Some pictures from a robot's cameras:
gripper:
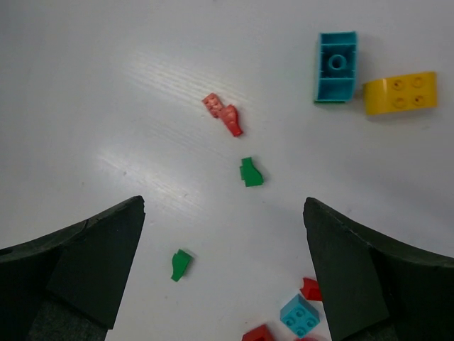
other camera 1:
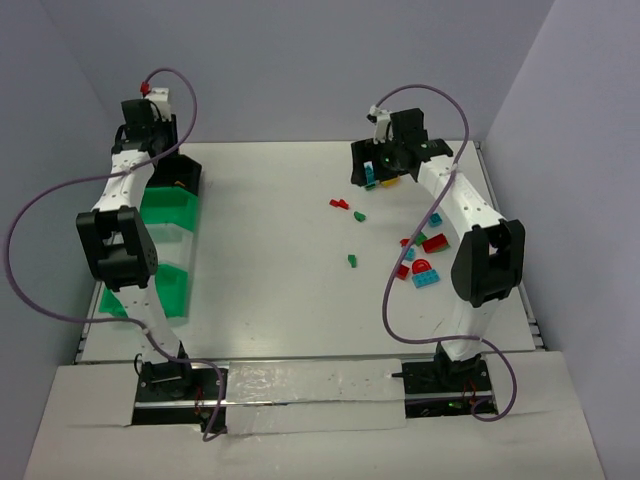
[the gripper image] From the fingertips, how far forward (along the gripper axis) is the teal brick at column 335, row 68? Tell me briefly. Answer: Roughly 15.7 cm.
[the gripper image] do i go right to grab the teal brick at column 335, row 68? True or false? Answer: True.
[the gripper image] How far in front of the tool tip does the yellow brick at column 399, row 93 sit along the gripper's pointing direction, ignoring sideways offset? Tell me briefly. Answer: 13.3 cm in the pointing direction.
